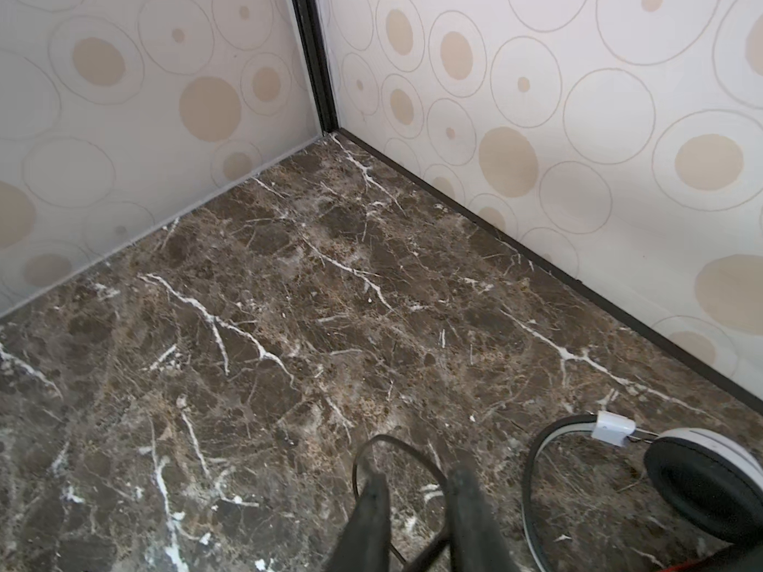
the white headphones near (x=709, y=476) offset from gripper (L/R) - Right: 25.7 centimetres.
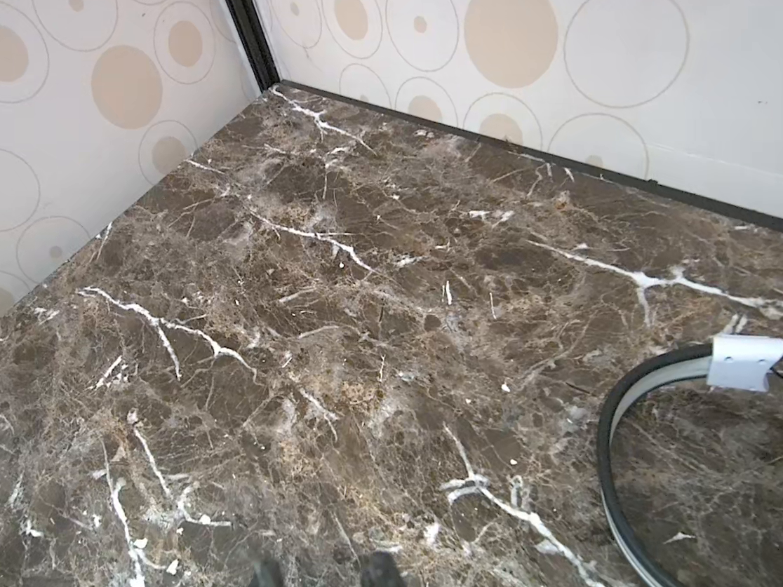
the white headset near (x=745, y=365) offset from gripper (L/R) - Right: 27.0 centimetres.
